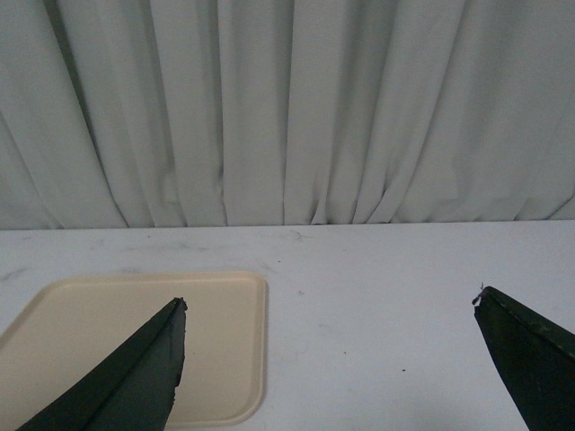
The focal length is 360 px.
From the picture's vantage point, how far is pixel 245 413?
1.106ft

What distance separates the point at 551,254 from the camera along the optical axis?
566 millimetres

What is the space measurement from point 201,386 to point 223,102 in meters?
0.35

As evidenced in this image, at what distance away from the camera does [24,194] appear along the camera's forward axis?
588 millimetres

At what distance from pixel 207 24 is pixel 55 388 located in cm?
44.6

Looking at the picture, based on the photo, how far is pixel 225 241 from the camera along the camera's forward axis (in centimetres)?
60.1

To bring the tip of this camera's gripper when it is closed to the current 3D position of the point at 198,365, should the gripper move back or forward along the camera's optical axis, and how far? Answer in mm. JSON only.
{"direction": "forward", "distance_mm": 288}

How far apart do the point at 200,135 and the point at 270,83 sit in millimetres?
126

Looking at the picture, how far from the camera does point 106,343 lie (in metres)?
0.42

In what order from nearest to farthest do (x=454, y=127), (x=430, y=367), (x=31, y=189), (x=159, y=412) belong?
(x=159, y=412) < (x=430, y=367) < (x=454, y=127) < (x=31, y=189)

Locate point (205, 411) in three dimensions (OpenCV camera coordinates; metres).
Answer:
(-0.080, 0.186, 0.344)

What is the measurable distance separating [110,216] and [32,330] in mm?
237

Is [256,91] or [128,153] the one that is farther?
[128,153]

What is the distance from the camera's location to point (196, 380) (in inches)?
14.71

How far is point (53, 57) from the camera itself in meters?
0.46

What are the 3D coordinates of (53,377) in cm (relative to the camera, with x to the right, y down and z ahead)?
(-25.0, 16.8, 37.7)

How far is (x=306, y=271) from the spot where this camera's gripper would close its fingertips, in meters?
0.44

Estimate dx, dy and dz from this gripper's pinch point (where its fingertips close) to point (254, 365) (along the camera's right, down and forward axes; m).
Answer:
(-0.044, 0.136, 0.289)

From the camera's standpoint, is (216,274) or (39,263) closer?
(216,274)

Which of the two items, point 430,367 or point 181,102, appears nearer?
point 430,367

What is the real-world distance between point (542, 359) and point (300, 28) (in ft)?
1.49

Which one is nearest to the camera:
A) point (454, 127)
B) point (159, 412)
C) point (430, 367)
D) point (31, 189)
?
point (159, 412)

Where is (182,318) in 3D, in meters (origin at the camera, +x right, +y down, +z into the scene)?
(-0.030, 0.028, 0.103)

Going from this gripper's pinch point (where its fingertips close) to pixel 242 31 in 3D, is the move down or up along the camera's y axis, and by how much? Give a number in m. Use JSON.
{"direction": "up", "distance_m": 0.258}

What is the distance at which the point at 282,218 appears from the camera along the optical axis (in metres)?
0.63

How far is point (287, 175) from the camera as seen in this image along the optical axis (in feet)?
1.86

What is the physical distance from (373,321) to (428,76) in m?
0.33
